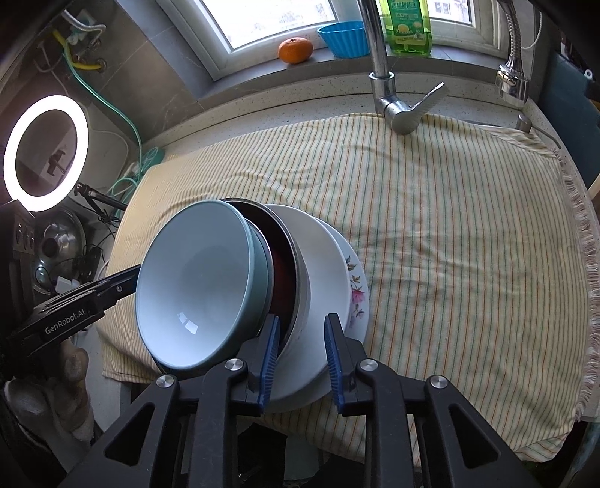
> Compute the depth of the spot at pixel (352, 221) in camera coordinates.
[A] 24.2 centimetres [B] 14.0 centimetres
A
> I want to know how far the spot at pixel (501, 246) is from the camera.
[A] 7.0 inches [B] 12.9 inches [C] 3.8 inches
A
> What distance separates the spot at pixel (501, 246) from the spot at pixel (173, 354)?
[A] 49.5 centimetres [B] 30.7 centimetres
B
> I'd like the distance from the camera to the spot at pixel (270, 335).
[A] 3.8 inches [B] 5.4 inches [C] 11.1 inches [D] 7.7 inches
A
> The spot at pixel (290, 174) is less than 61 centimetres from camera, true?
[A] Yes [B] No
A
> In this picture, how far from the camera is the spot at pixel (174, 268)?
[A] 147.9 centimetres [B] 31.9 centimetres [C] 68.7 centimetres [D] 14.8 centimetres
D
